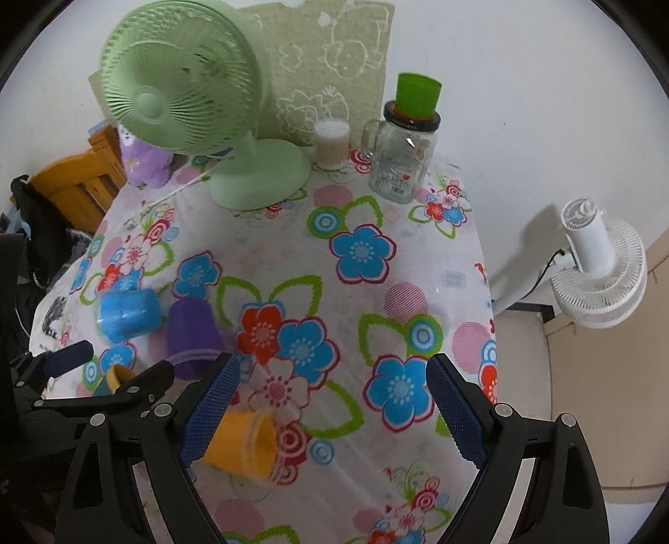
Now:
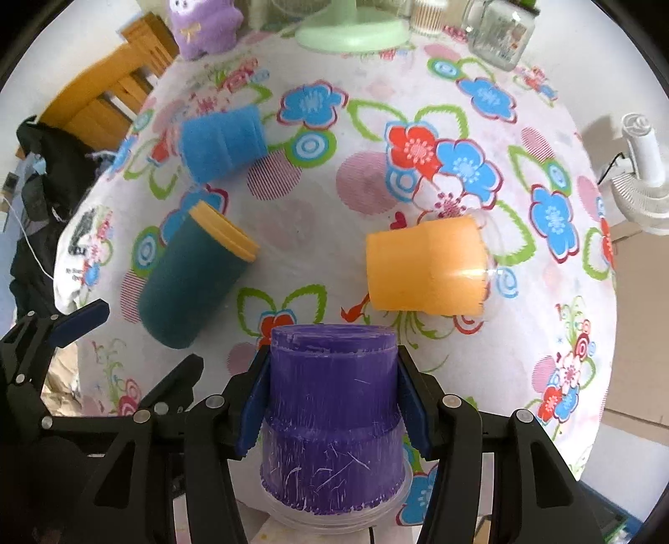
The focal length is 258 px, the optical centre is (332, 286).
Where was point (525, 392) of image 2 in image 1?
[346, 531]
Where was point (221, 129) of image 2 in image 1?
[122, 312]
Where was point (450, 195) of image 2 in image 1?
[279, 378]
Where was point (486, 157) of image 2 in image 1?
[327, 335]
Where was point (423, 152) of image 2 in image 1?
[266, 336]
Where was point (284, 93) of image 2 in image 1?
[181, 262]
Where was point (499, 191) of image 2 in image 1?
[332, 370]
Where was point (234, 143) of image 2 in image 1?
[131, 324]
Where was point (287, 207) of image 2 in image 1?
hidden
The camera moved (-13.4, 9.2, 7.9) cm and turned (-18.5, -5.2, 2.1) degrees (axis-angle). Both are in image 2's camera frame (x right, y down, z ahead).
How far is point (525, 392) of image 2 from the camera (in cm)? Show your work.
Same point in image 1: (346, 531)
Lens distortion: too large to triangulate
Estimated depth: about 17.2 cm
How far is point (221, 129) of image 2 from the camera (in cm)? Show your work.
Same point in image 1: (122, 312)
Lens distortion: too large to triangulate
Estimated depth: about 17.1 cm
